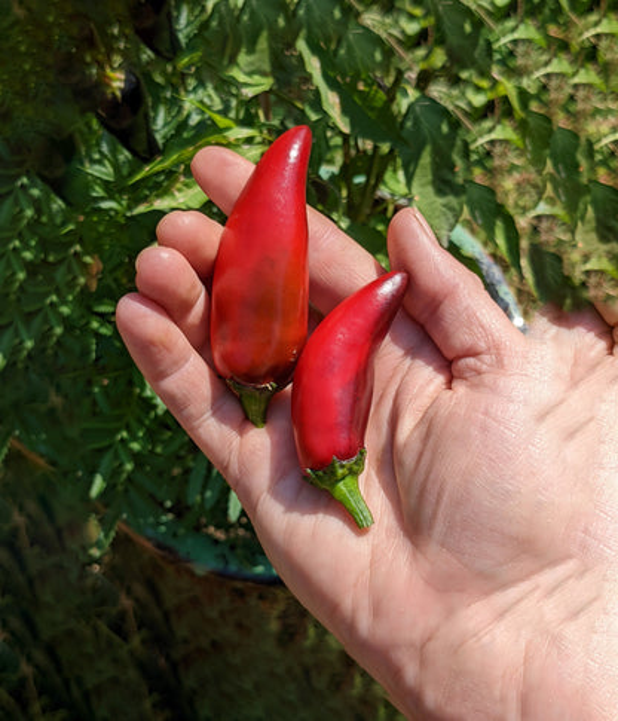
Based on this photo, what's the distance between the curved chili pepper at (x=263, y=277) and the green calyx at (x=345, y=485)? 0.063 m.
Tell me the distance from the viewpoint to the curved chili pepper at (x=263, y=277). 0.358 m.
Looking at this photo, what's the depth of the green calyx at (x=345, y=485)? 0.355 m.
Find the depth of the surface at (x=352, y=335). 0.362 m.
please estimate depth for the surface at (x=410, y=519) 0.359 m.
